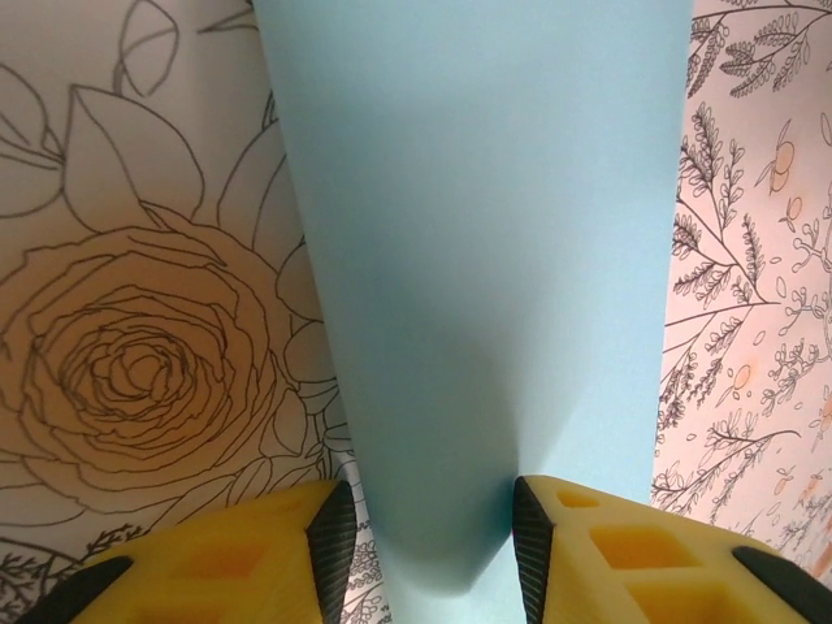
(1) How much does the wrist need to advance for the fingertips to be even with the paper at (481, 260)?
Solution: 1.0 cm.
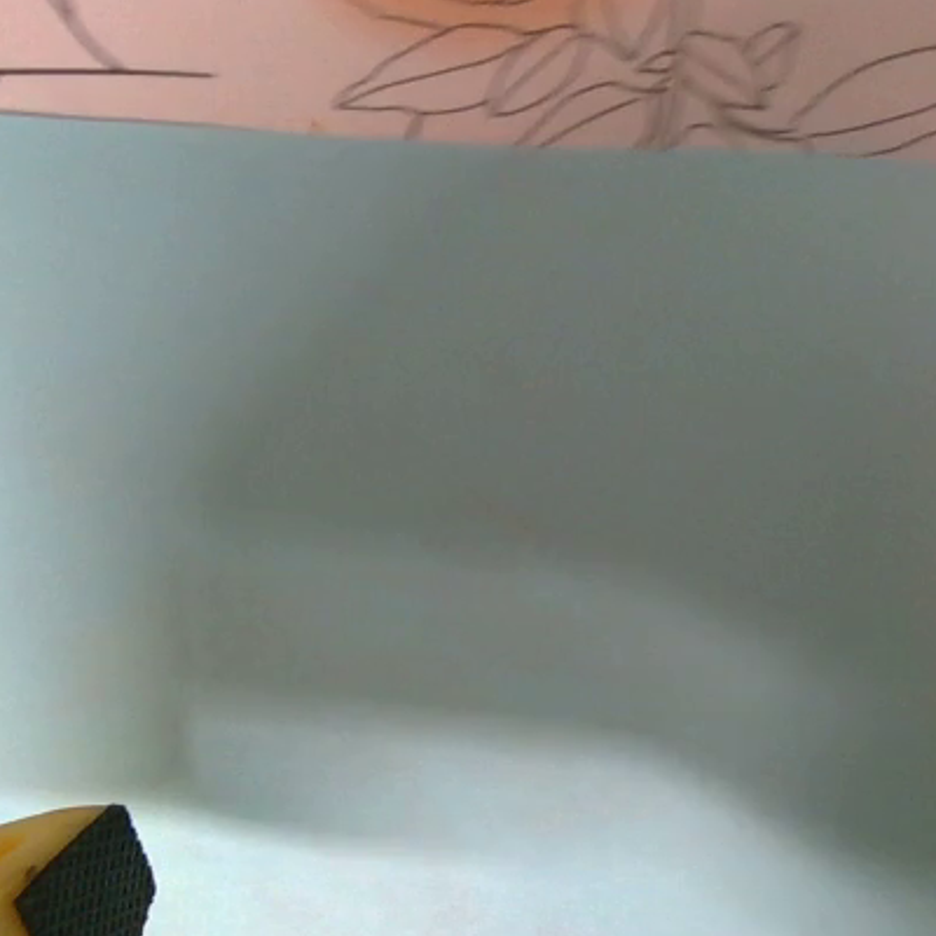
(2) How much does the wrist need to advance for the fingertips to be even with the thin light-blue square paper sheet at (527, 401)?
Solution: 1.9 cm.
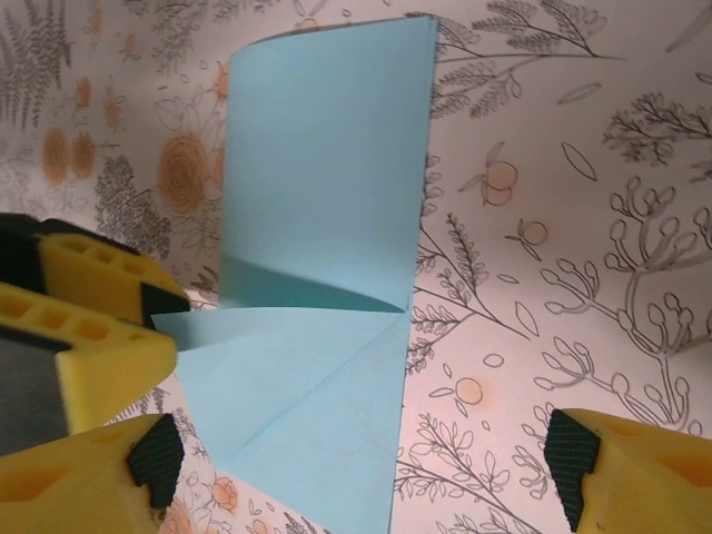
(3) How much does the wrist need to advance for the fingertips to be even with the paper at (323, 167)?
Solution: 10.2 cm.
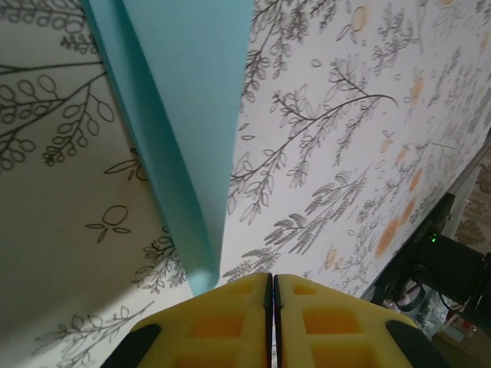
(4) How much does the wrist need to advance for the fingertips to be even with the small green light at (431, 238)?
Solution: 23.0 cm.
